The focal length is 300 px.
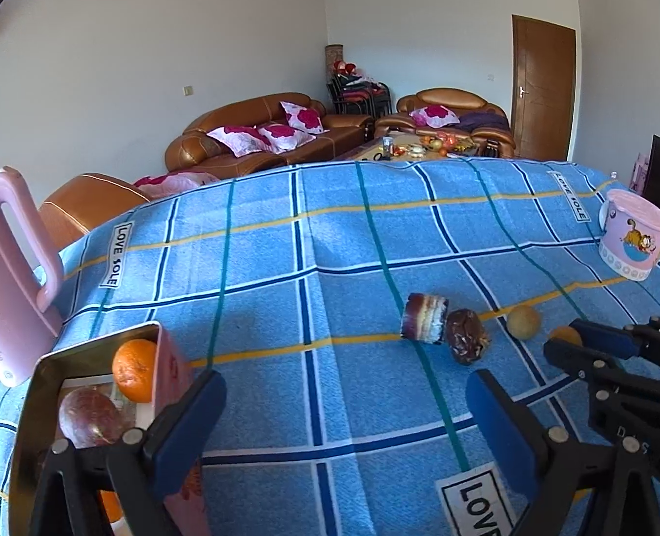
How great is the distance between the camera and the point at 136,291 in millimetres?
275

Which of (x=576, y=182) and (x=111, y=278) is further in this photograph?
(x=576, y=182)

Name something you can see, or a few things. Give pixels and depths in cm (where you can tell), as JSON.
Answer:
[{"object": "tin", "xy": [36, 384]}, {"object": "orange", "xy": [134, 369], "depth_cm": 15.9}, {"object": "blue checked table", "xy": [265, 296], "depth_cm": 25.6}]

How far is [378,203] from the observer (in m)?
0.32

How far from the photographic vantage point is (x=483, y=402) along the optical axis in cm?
8.7

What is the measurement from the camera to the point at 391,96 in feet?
11.79

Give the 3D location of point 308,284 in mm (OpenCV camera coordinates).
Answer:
(-18, 14, 254)

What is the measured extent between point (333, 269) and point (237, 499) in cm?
20.1

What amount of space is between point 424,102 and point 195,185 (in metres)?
3.04

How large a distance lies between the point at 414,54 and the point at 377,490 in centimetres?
435.6

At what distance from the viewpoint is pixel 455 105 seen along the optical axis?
9.673 ft

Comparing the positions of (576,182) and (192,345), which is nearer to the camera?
(192,345)

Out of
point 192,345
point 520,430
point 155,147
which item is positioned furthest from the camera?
point 155,147

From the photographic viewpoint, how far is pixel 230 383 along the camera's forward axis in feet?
0.61

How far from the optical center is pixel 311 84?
342.6 cm

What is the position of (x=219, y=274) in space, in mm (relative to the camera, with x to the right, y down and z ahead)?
(-110, 5, 282)

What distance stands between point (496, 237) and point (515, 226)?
4.1cm

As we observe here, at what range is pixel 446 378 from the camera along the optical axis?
17.5cm
